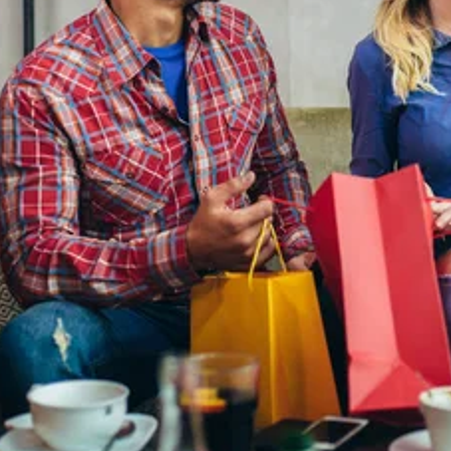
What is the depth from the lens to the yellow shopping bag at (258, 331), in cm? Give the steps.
Edge pixels: (262, 272), (263, 428)
Physical size parallel to the image plane ≈ 21.8 cm
Size in pixels = √((263 - 262)² + (428 - 272)²) = 156 px
Focal length ≈ 1030 px
Distance from the camera = focal length × physical size / size in pixels = 1030 × 21.8 / 156 = 143.9 cm
